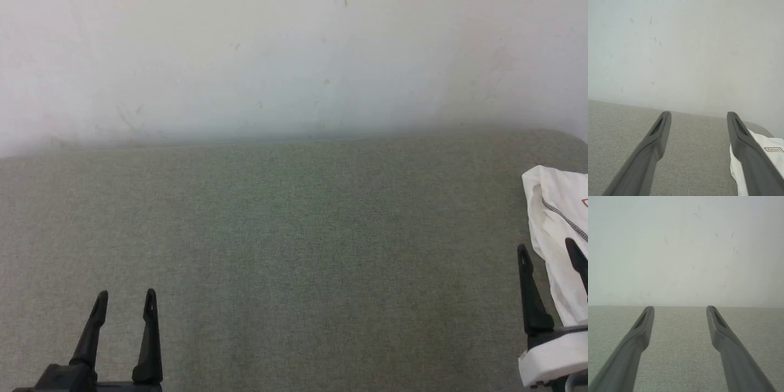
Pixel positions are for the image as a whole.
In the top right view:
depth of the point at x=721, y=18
46.1 cm

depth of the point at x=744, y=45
49.1 cm

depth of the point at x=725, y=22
46.4 cm

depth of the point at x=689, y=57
52.9 cm

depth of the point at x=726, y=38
48.6 cm

